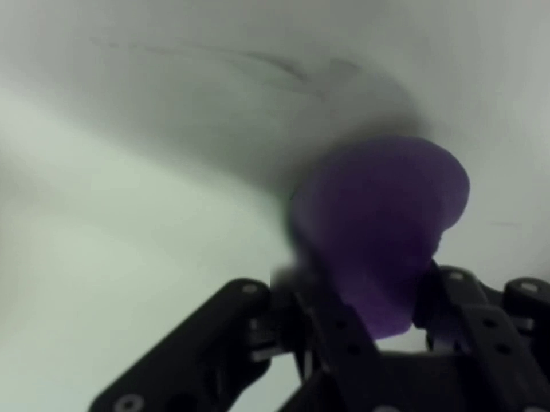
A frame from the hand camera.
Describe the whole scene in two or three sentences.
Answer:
A dark robotic gripper at the bottom of the view is at a rounded, soft-looking purple object. Behind it is a pale, whitish surface with a broad shadow and a few faint dark marks. The image is somewhat blurry and dim around the object.
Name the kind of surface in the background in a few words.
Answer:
A plain, pale, whitish surface
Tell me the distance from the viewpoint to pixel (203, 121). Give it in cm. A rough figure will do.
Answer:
16
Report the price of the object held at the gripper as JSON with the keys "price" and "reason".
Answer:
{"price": null, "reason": "The photo can't show what the object costs."}
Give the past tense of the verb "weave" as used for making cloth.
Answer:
Wove
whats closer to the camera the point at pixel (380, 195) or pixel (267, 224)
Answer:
point at pixel (380, 195)
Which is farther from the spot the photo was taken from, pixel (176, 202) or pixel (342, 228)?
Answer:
pixel (176, 202)
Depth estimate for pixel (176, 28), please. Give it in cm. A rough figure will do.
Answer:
14
